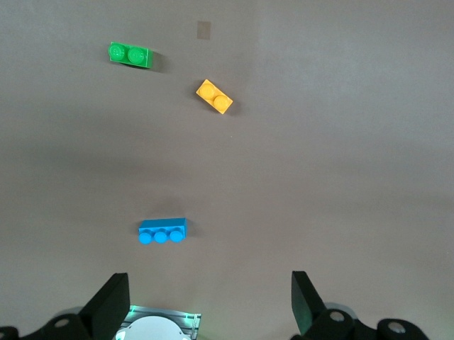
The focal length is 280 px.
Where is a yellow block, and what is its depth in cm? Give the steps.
Pixel: (213, 95)
Edges: (201, 85), (228, 107)
Size in pixels = √((228 - 201)² + (107 - 85)²) = 35 px
True size ≈ 6.0 cm
Depth = focal length · true size / size in pixels = 280 · 6.0 / 35 = 48.0 cm
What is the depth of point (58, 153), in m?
0.555
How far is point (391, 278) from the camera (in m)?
0.693
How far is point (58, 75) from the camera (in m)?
0.509
